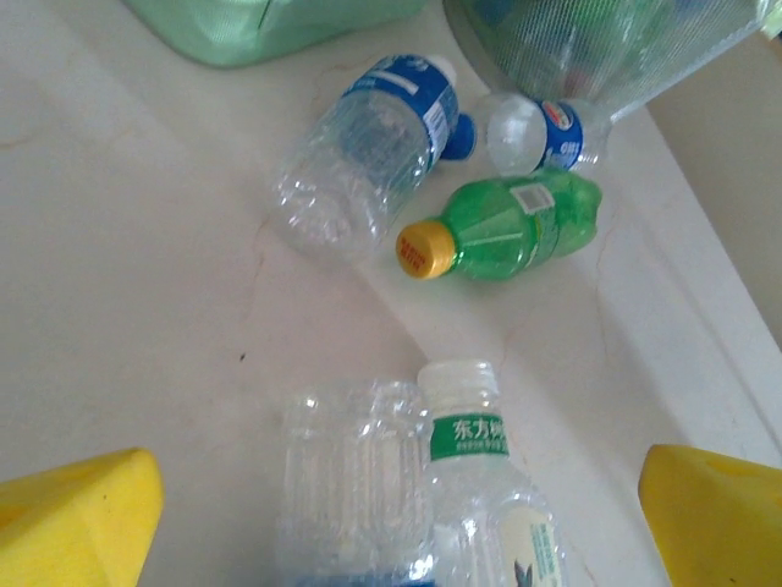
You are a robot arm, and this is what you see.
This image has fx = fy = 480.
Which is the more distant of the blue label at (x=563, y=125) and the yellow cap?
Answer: the blue label
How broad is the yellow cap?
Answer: 3.1 centimetres
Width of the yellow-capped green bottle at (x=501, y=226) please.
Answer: 5.7 centimetres
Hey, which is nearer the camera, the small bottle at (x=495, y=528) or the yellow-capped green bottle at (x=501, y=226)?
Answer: the small bottle
